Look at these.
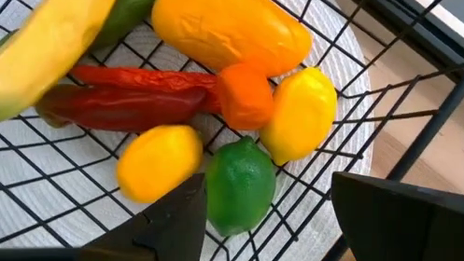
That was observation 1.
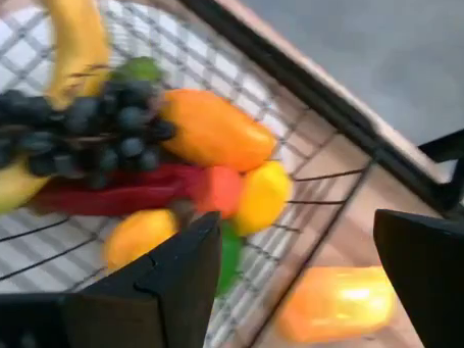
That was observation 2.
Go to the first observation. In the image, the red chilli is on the left.
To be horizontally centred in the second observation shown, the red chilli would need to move right.
